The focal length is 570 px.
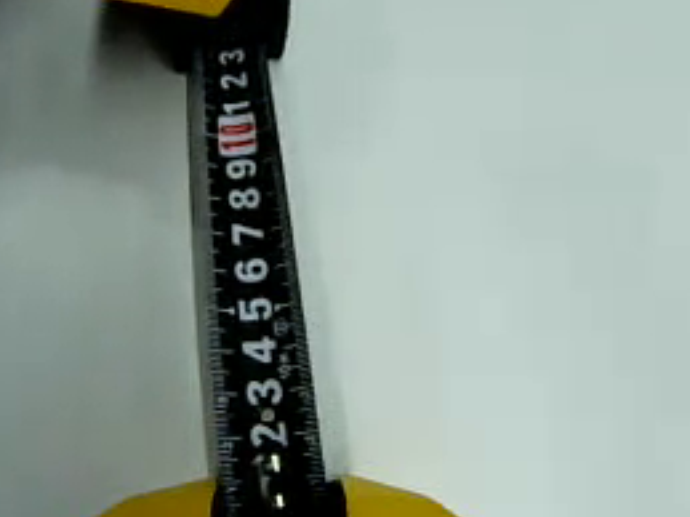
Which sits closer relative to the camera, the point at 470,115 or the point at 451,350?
the point at 451,350

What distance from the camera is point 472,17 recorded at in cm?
18.3

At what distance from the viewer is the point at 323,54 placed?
0.575 feet

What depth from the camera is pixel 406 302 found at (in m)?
0.149

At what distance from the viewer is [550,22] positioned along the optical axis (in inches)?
7.27

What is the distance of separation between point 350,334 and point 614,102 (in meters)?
0.120

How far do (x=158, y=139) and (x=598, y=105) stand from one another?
0.477ft

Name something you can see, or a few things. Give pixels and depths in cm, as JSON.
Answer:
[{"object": "blade", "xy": [249, 297], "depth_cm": 12.2}]

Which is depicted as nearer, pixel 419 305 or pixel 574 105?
pixel 419 305

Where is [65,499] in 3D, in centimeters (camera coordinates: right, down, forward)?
(-7.1, 6.6, 12.6)

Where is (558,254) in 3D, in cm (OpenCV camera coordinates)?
(6.2, 0.0, 15.6)

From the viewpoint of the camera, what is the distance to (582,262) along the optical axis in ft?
0.510

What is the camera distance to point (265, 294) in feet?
0.401

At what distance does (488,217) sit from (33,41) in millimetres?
172

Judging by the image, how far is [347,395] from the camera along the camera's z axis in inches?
5.54

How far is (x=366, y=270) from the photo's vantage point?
152 mm

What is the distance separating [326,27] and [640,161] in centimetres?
11.5
